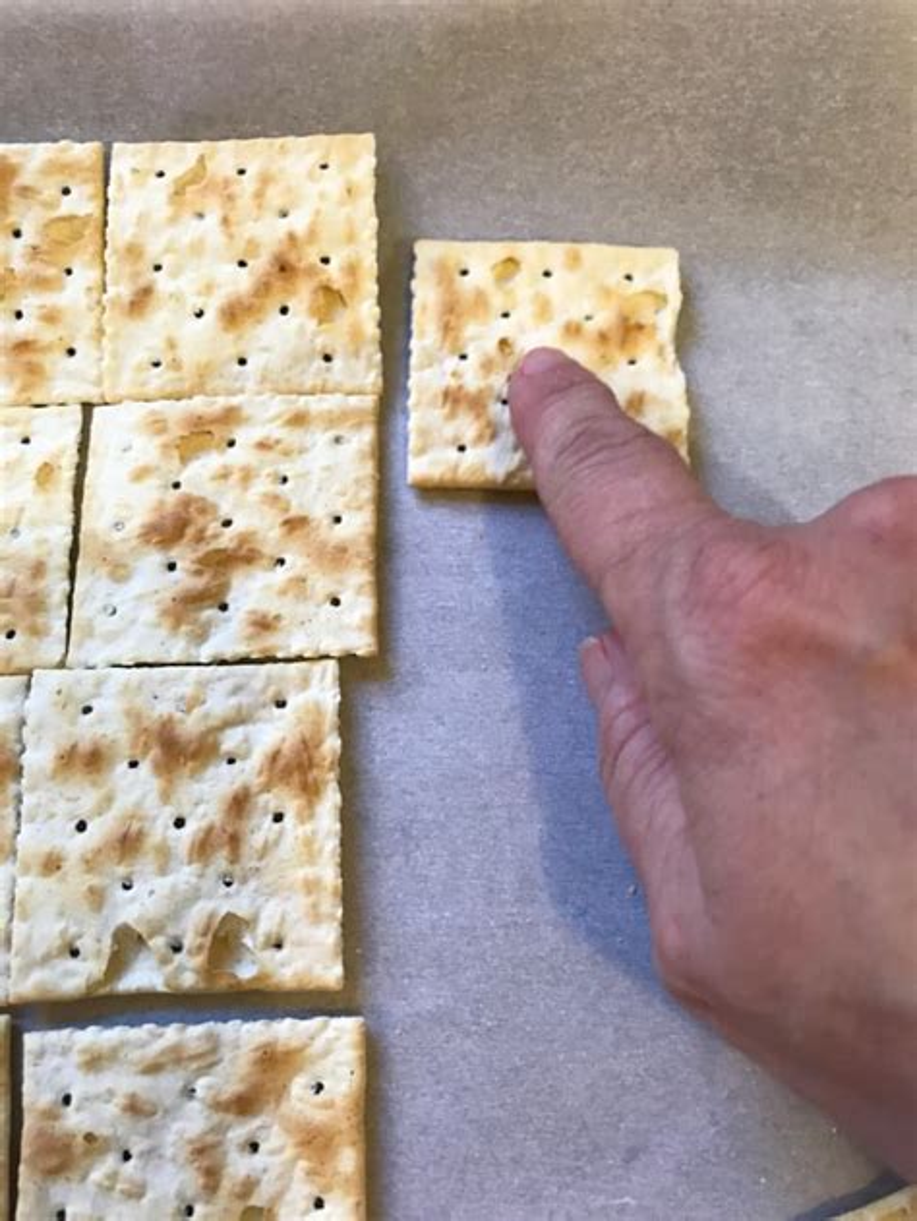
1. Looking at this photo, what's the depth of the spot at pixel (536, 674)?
Along the camera's viewing axis, the spot at pixel (536, 674) is 314 millimeters out.
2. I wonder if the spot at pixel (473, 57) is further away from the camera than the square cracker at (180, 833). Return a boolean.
True
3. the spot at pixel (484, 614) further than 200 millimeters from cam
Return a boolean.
True
